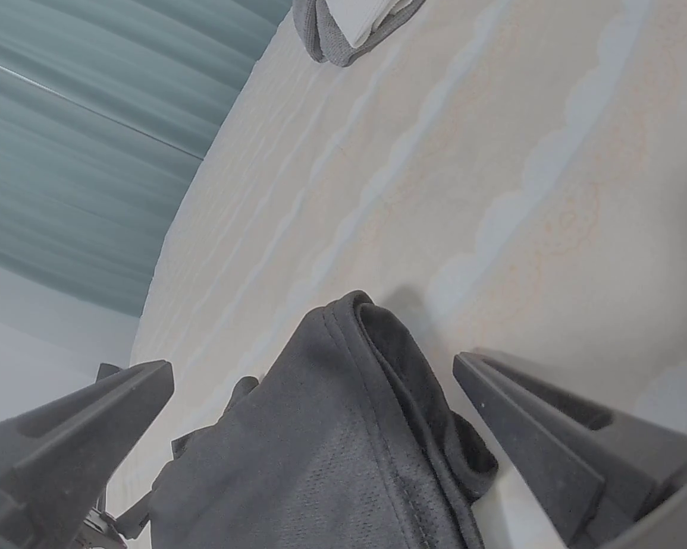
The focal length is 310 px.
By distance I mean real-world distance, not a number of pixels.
Operator: Can you estimate how far the spot at (135, 246) is from the spot at (402, 405)?
Robot: ~216.8 cm
Operator: Determine the additional camera distance of the spot at (135, 246) over the spot at (320, 57).
Robot: ~145.9 cm
Operator: how about the spot at (402, 405), is it farther than 13 cm from the camera
Answer yes or no.
Robot: no
Operator: Between the spot at (416, 296) and the spot at (260, 152), which is at greater depth?
Robot: the spot at (260, 152)
Operator: Range to the spot at (48, 236)?
Robot: ~150.5 cm
Operator: What is the direct line distance between the spot at (320, 57) and the spot at (260, 152)?
Robot: ~15.8 cm
Operator: Say how far the spot at (115, 277) is from the spot at (416, 296).
Robot: ~244.0 cm
